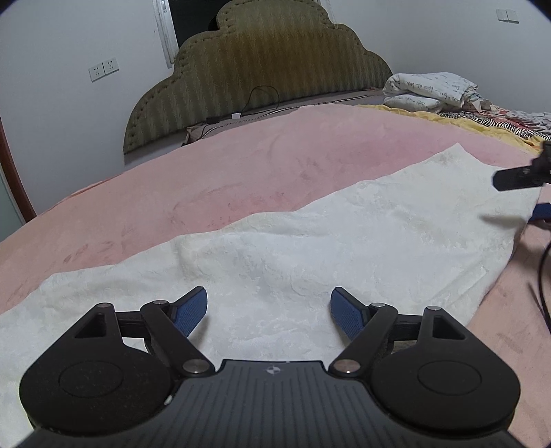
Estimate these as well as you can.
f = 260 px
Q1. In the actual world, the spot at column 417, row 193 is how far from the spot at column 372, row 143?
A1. 7.7 inches.

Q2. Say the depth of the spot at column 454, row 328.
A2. 2.7 inches.

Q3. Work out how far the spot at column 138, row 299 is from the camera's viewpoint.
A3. 7.1 inches.

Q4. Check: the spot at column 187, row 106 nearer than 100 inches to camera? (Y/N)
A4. Y.

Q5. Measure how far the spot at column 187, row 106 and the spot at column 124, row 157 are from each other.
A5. 18.9 inches.

